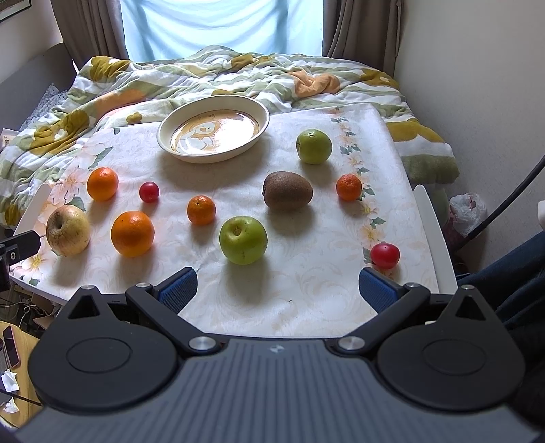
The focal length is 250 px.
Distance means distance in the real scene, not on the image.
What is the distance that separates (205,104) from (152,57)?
142.5cm

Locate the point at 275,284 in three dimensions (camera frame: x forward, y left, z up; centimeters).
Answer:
(26.9, 0.0, -8.2)

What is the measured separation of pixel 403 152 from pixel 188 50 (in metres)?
1.50

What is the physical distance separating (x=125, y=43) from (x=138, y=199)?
1532mm

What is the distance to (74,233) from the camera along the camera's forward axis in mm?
256

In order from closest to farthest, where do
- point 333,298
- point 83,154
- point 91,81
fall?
point 333,298 < point 83,154 < point 91,81

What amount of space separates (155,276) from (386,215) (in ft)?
1.01

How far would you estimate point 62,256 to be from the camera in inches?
11.05

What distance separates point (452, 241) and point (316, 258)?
673 mm

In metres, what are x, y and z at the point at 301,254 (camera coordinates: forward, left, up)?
(0.293, -0.031, -0.053)

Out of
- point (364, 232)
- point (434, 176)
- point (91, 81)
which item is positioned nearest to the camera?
point (364, 232)

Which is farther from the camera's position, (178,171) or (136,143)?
(136,143)

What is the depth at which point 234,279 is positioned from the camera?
10.72 inches

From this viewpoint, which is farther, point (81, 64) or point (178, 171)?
point (81, 64)

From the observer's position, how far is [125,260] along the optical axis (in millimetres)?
282

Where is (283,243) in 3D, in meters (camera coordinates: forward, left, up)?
(0.303, -0.009, -0.040)

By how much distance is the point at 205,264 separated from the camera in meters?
0.28

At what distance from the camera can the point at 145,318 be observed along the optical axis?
0.224 feet

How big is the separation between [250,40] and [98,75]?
94.4cm

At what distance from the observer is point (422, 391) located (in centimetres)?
3.5

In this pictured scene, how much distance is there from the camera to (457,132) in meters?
0.75

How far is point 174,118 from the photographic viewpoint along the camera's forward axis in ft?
1.45

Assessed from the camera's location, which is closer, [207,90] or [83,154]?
[83,154]
